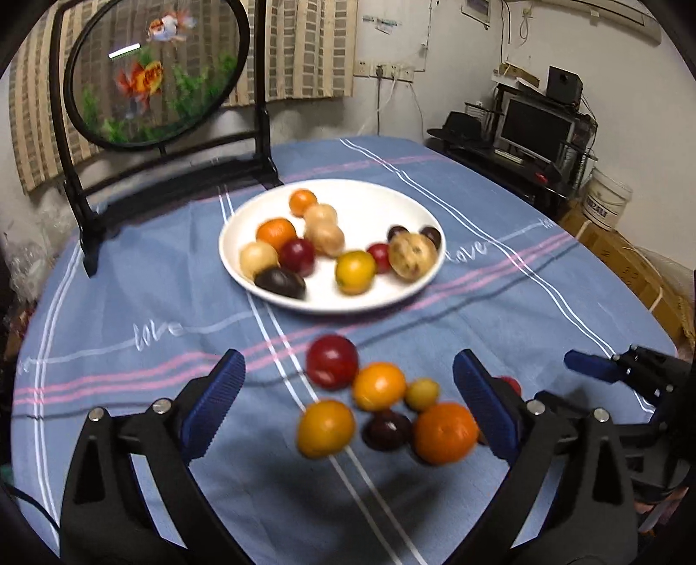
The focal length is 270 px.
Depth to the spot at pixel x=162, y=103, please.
10.2 in
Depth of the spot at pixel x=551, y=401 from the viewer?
4.9 in
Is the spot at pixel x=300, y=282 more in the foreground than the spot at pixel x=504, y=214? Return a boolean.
true
